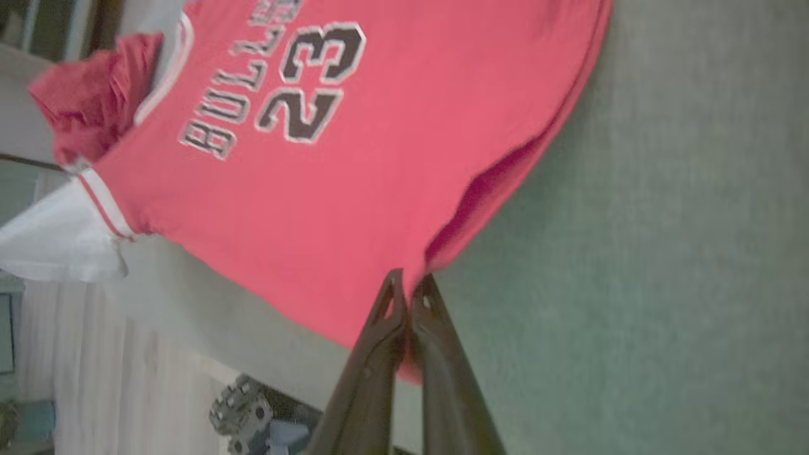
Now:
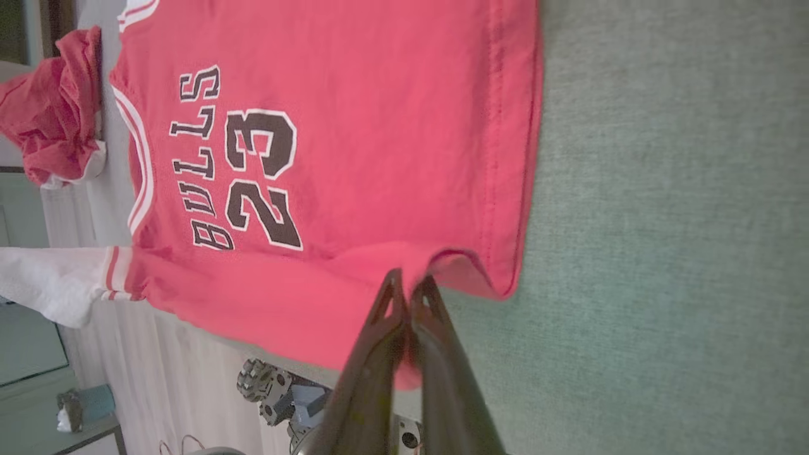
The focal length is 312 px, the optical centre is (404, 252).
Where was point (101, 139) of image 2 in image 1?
hidden
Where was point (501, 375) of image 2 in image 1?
[560, 403]
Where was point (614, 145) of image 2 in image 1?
[693, 178]
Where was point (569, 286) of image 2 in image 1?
[644, 309]
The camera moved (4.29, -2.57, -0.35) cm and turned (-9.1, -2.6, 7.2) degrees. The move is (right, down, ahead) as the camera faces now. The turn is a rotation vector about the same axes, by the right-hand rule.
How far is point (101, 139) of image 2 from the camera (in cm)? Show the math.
Match in image 1: hidden, so can't triangulate
Estimated depth ≈ 39.7 cm
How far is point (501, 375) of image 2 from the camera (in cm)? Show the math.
Match in image 1: (560, 403)
Lens distortion: small
Without the rotation = (560, 403) rotated by (9.1, 2.6, -7.2) degrees = (583, 328)
Disparity in x = 583 − 501 = 82 px
Pixels from centre = 583 − 404 = 179 px
Depth = (focal length × move right − pixels from centre × move ahead) / disparity = (312 × 4.29 − 179 × (-0.35)) / 82 = (1338.48 − (-62.65)) / 82 = 1401.13 / 82 = 17.1 cm
